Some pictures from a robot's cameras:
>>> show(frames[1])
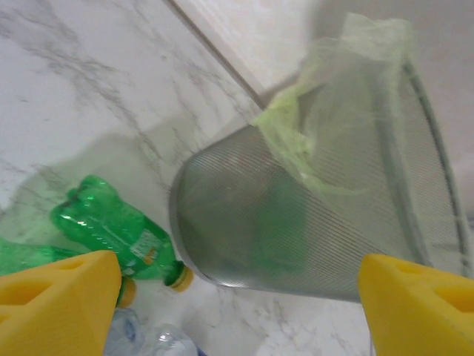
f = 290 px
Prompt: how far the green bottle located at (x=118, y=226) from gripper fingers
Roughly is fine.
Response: Looks like 21 centimetres.

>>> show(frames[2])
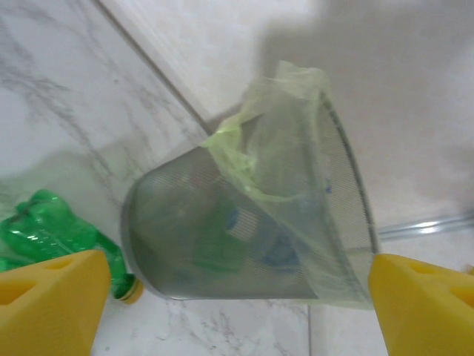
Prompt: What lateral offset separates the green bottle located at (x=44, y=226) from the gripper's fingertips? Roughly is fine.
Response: Estimate: 18 centimetres to the left.

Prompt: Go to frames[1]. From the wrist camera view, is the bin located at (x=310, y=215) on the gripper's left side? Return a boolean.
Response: False

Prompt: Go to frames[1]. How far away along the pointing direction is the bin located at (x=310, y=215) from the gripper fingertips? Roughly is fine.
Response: Roughly 12 centimetres ahead of the tips.

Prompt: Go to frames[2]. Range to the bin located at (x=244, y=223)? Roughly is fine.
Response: Close to 28 centimetres.

